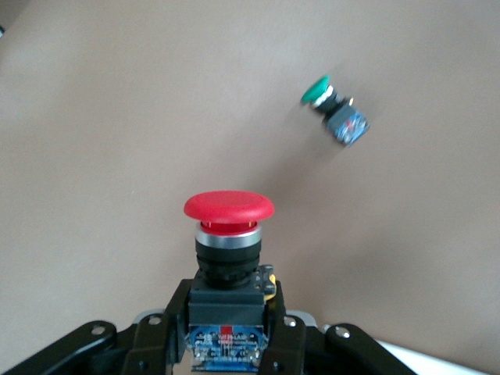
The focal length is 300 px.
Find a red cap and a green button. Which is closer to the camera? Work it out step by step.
Red cap: at (226, 212), depth ≈ 12.5 cm
Green button: at (316, 90), depth ≈ 33.3 cm
Depths: 12.5 < 33.3
Answer: red cap
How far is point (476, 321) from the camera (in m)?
0.423
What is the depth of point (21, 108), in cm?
38.2
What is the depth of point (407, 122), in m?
0.363
